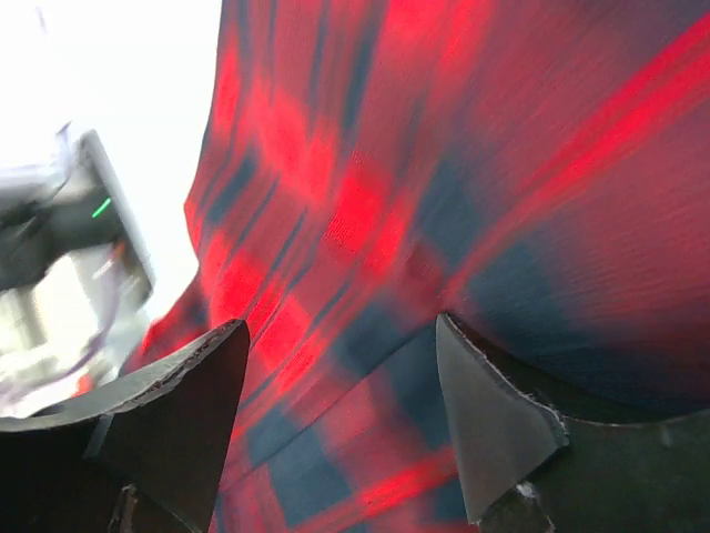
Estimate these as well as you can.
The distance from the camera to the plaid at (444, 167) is 13.9 centimetres.
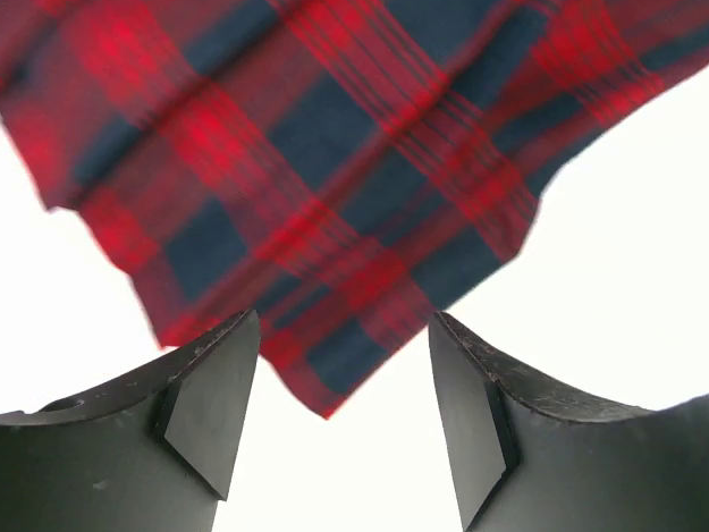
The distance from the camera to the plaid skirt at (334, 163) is 21.6 centimetres.
